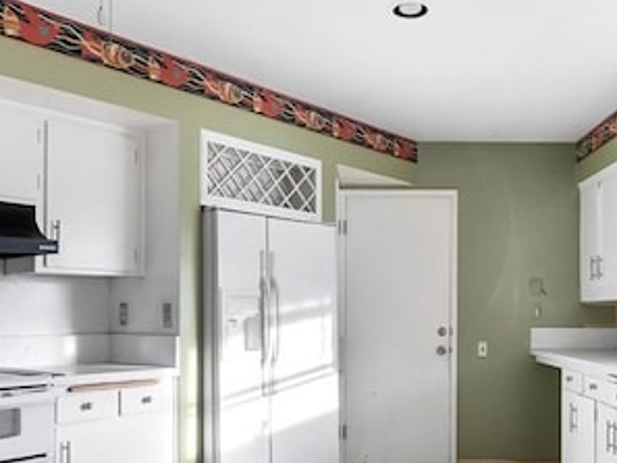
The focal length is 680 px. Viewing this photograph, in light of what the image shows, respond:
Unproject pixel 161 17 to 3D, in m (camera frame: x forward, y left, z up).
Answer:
(3.11, 0.62, 0.91)

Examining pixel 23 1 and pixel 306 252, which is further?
pixel 306 252

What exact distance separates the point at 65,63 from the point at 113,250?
90cm

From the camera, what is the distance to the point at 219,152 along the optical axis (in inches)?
147

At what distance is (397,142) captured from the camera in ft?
16.0

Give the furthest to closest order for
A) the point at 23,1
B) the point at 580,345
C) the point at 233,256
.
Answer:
the point at 580,345 > the point at 233,256 > the point at 23,1

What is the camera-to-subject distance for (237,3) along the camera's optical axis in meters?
2.92

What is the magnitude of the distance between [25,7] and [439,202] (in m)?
2.93

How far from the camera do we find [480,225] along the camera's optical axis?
4.91m

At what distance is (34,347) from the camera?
11.4ft

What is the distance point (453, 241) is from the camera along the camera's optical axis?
489 cm

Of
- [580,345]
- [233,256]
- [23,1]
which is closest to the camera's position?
[23,1]

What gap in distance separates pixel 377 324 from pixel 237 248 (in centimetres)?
162

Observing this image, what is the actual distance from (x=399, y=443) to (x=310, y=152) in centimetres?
217

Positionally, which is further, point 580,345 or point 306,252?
point 580,345

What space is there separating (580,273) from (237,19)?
3.06 metres

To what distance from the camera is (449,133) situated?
189 inches

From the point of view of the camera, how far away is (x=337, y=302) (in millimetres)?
4522

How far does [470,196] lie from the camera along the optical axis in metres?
4.95

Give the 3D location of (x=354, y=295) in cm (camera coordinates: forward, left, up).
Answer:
(488, -34, -47)

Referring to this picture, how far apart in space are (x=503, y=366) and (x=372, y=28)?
2752mm

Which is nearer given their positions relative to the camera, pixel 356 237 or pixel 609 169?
pixel 609 169

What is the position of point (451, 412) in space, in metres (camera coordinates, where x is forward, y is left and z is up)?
(4.75, -1.04, -1.31)
